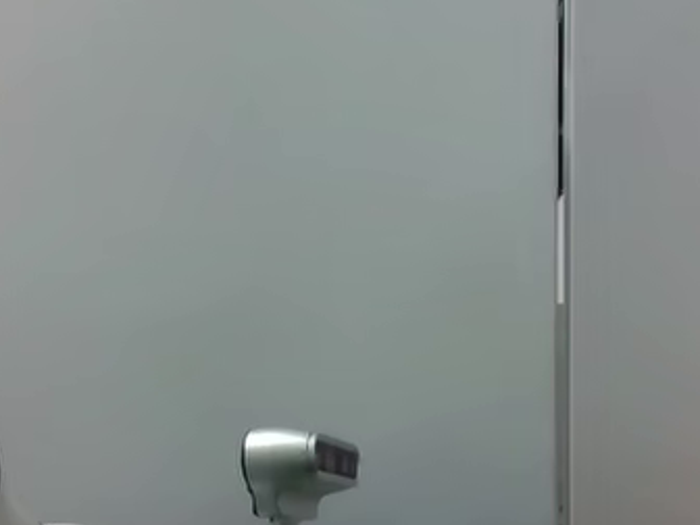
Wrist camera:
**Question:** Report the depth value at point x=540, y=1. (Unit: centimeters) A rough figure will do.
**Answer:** 80

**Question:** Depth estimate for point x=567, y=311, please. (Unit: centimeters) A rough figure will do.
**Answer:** 79

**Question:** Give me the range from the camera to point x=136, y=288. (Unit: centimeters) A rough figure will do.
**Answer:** 83

